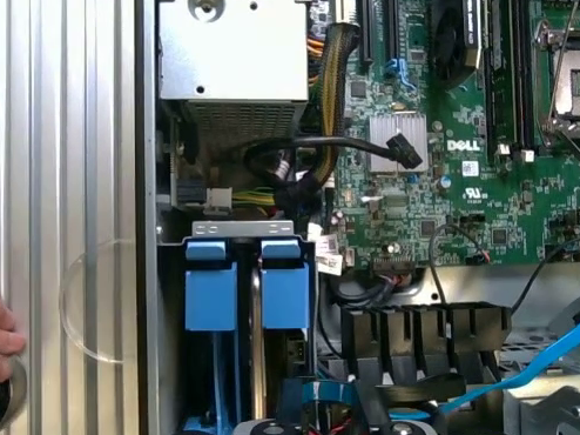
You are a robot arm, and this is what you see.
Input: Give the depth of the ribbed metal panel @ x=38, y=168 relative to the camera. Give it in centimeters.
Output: 35
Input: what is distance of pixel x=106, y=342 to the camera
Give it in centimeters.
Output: 35
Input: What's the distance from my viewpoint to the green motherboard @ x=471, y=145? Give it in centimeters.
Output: 36
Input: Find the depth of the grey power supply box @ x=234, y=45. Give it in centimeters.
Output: 20
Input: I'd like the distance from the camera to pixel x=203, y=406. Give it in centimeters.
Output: 24
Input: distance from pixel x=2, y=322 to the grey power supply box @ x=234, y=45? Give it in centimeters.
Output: 27
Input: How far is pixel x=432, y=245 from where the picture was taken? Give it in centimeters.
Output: 33
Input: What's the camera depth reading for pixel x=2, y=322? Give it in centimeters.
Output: 33
